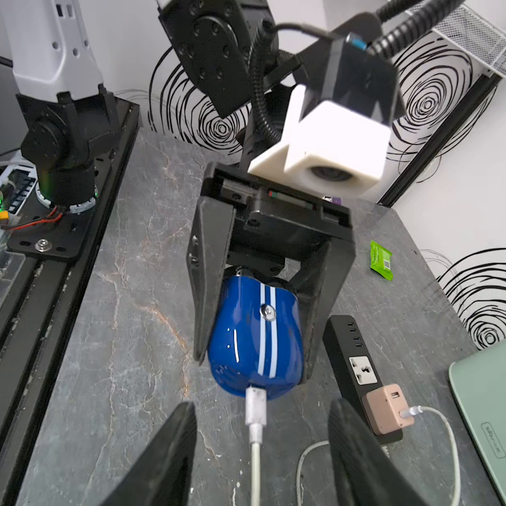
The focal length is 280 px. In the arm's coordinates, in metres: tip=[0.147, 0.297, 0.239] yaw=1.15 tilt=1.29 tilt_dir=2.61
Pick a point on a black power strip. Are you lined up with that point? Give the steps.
Black power strip: pixel (348, 351)
Where the gripper would land if lowered vertically: (165, 504)
Gap right in the image ≈ 0.207 m
Gap up in the image ≈ 0.164 m
Image right, in the arm's axes = (cos(yaw), sin(yaw)) = (cos(1.15), sin(1.15)) = (0.408, 0.913)
Image up, in the arm's axes = (-sin(yaw), cos(yaw)) = (-0.913, 0.408)
Move = gap right × image right + gap up × image up = 0.207 × (0.408, 0.913) + 0.164 × (-0.913, 0.408) = (-0.065, 0.256) m
Goal = tip + move = (0.147, 0.297) + (-0.065, 0.256) = (0.082, 0.553) m
Length of the move = √((-0.065)² + 0.256²) = 0.264 m
Lined up (within 0.02 m)? 0.264 ≥ 0.02, so no
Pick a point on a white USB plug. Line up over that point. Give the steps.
White USB plug: pixel (256, 406)
Where the gripper would land if lowered vertically: (165, 504)
Gap right in the image ≈ 0.011 m
Gap up in the image ≈ 0.016 m
Image right, in the arm's axes = (cos(yaw), sin(yaw)) = (cos(1.15), sin(1.15)) = (0.408, 0.913)
Image up, in the arm's axes = (-sin(yaw), cos(yaw)) = (-0.913, 0.408)
Move = gap right × image right + gap up × image up = 0.011 × (0.408, 0.913) + 0.016 × (-0.913, 0.408) = (-0.010, 0.017) m
Goal = tip + move = (0.147, 0.297) + (-0.010, 0.017) = (0.137, 0.314) m
Length of the move = √((-0.010)² + 0.017²) = 0.01972 m
Lined up to begin with (within 0.02 m)? 0.01972 < 0.02, so yes
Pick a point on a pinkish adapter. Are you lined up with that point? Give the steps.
Pinkish adapter: pixel (387, 405)
Where the gripper would land if lowered vertically: (165, 504)
Gap right in the image ≈ 0.212 m
Gap up in the image ≈ 0.084 m
Image right, in the arm's axes = (cos(yaw), sin(yaw)) = (cos(1.15), sin(1.15)) = (0.408, 0.913)
Image up, in the arm's axes = (-sin(yaw), cos(yaw)) = (-0.913, 0.408)
Move = gap right × image right + gap up × image up = 0.212 × (0.408, 0.913) + 0.084 × (-0.913, 0.408) = (0.010, 0.228) m
Goal = tip + move = (0.147, 0.297) + (0.010, 0.228) = (0.157, 0.525) m
Length of the move = √(0.010² + 0.228²) = 0.228 m
Lined up (within 0.02 m)? 0.228 ≥ 0.02, so no
